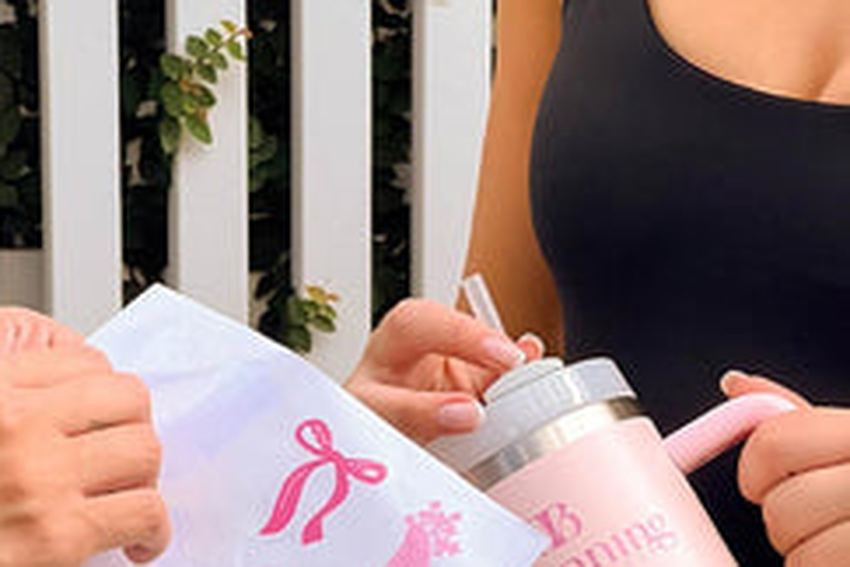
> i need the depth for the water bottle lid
1.83 meters
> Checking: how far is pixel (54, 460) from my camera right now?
1.80 meters
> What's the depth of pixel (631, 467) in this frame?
1.81 meters
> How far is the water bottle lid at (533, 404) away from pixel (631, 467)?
0.06 meters
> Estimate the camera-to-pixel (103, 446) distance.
1.80 meters
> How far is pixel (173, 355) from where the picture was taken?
1.86 meters
